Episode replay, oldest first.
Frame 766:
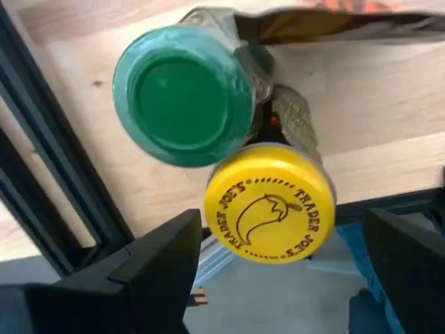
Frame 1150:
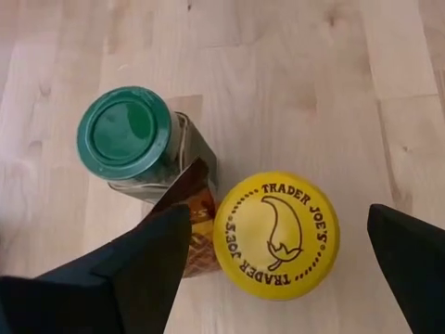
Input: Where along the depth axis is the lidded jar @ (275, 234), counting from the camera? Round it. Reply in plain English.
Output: The depth is 11 centimetres.
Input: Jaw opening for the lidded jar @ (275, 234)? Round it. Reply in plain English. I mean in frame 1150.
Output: Looks like 5 centimetres.
